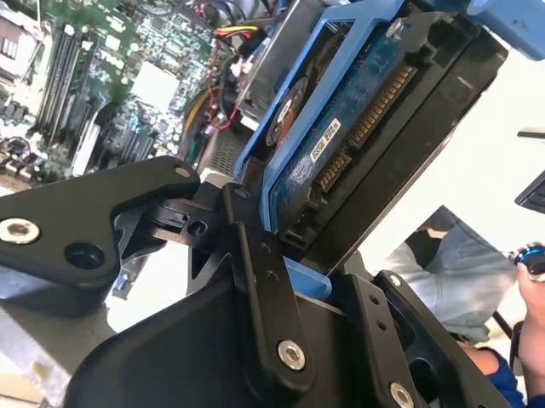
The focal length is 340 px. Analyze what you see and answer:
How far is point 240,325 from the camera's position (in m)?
0.072

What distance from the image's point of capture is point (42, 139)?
44.8 cm

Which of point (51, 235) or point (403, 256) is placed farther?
point (403, 256)

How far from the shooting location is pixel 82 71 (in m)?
0.401

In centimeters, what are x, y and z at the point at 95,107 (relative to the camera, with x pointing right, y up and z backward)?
(-22.2, 12.1, -42.5)

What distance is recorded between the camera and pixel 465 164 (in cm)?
51.0

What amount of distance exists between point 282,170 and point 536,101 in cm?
49.8

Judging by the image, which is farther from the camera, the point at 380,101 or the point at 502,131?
the point at 502,131

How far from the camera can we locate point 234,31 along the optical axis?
236 mm

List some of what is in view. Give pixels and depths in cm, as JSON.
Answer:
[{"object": "disk", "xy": [358, 137], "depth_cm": 9.6}]

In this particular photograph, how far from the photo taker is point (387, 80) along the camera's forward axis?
91 mm

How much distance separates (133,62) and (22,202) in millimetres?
384

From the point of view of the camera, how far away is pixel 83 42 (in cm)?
38.3

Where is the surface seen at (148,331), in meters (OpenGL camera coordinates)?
(-0.023, -0.025, -0.064)

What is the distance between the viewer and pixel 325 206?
102 millimetres

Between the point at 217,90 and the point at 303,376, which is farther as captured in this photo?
the point at 217,90

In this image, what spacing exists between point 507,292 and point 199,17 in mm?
1134

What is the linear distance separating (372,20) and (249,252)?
82mm
